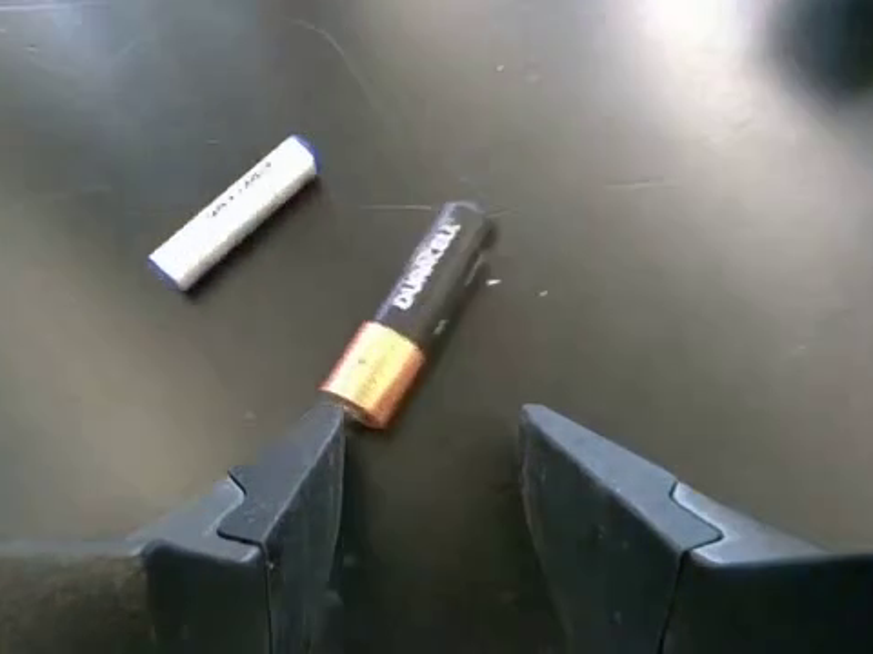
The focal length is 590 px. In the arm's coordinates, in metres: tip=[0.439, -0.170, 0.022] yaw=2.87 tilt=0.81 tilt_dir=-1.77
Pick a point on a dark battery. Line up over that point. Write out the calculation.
Dark battery: pixel (410, 313)
Where the gripper would land: (432, 442)
Gap right in the picture ~ -0.003 m
Gap up in the picture ~ 0.023 m
Picture right, in the arm's axes = (cos(yaw), sin(yaw)) = (cos(2.87), sin(2.87)) = (-0.963, 0.268)
Picture up, in the arm's axes = (-sin(yaw), cos(yaw)) = (-0.268, -0.963)
Move = gap right * picture right + gap up * picture up = -0.003 * (-0.963, 0.268) + 0.023 * (-0.268, -0.963) = (-0.003, -0.023) m
Goal = tip + move = (0.439, -0.170) + (-0.003, -0.023) = (0.436, -0.193) m
Distance to move = sqrt((-0.003)**2 + (-0.023)**2) = 0.023 m
Already lined up (within 0.02 m)? 0.023 >= 0.02, so no
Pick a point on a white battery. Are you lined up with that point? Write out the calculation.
White battery: pixel (237, 211)
Where the gripper would land: (432, 442)
Gap right in the picture ~ -0.039 m
Gap up in the picture ~ 0.048 m
Picture right, in the arm's axes = (cos(yaw), sin(yaw)) = (cos(2.87), sin(2.87)) = (-0.963, 0.268)
Picture up, in the arm's axes = (-sin(yaw), cos(yaw)) = (-0.268, -0.963)
Move = gap right * picture right + gap up * picture up = -0.039 * (-0.963, 0.268) + 0.048 * (-0.268, -0.963) = (0.025, -0.057) m
Goal = tip + move = (0.439, -0.170) + (0.025, -0.057) = (0.464, -0.227) m
Distance to move = sqrt(0.025**2 + (-0.057)**2) = 0.062 m
Lined up (within 0.02 m)? 0.062 >= 0.02, so no
